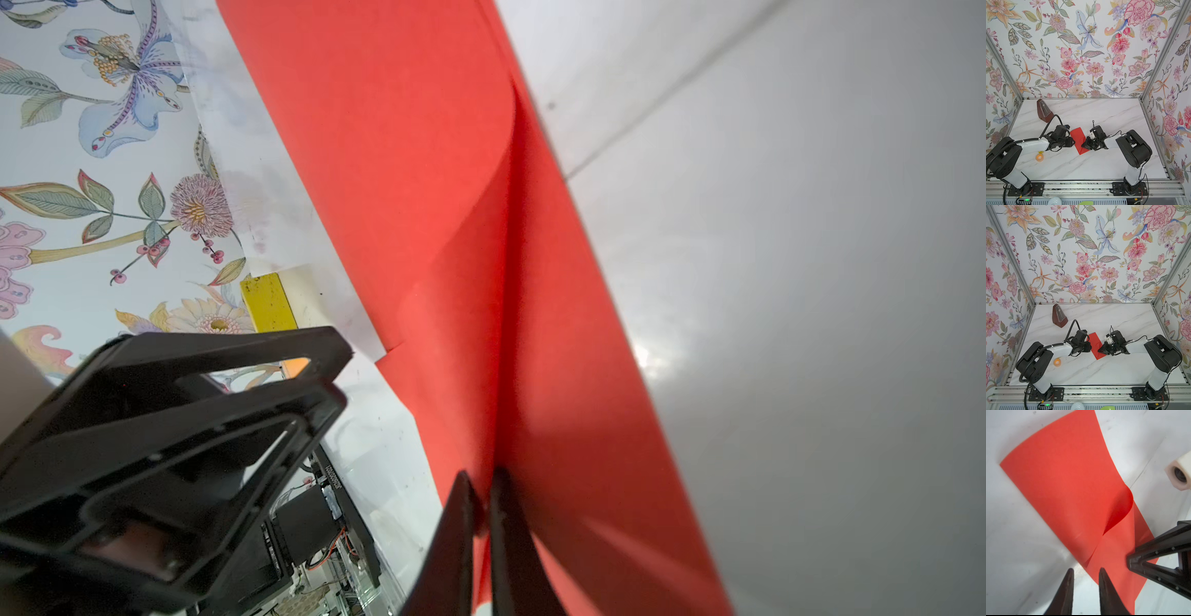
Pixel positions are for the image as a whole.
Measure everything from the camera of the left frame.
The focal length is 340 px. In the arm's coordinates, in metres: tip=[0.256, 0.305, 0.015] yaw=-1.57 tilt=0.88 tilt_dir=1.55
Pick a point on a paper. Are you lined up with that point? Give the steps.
Paper: pixel (427, 160)
Where the gripper would land if lowered straight down: (491, 475)
Error right in the picture: about -0.016 m
Error up in the picture: about 0.078 m
Picture right, in the arm's axes = (cos(yaw), sin(yaw)) = (cos(-1.57), sin(-1.57)) = (0.001, -1.000)
Picture up, in the arm's axes = (-sin(yaw), cos(yaw)) = (1.000, 0.001)
Move = error right * picture right + error up * picture up = -0.016 * (0.001, -1.000) + 0.078 * (1.000, 0.001) = (0.078, 0.016) m
Target = tip + move = (0.256, 0.305) + (0.078, 0.016) = (0.334, 0.321) m
Distance to move = sqrt(0.078^2 + 0.016^2) = 0.080 m
Lined up (within 0.02 m)? 0.080 >= 0.02, so no
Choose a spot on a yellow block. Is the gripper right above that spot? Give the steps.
Yellow block: pixel (267, 304)
Where the gripper would land if lowered straight down: (491, 475)
Error right in the picture: about -0.273 m
Error up in the picture: about -0.055 m (as if seen from straight overhead; perspective puts the point's pixel above the landing spot)
Picture right, in the arm's axes = (cos(yaw), sin(yaw)) = (cos(-1.57), sin(-1.57)) = (0.001, -1.000)
Picture up, in the arm's axes = (-sin(yaw), cos(yaw)) = (1.000, 0.001)
Move = error right * picture right + error up * picture up = -0.273 * (0.001, -1.000) + (-0.055) * (1.000, 0.001) = (-0.055, 0.273) m
Target = tip + move = (0.256, 0.305) + (-0.055, 0.273) = (0.201, 0.578) m
Distance to move = sqrt((-0.055)^2 + 0.273^2) = 0.278 m
Lined up (within 0.02 m)? 0.278 >= 0.02, so no
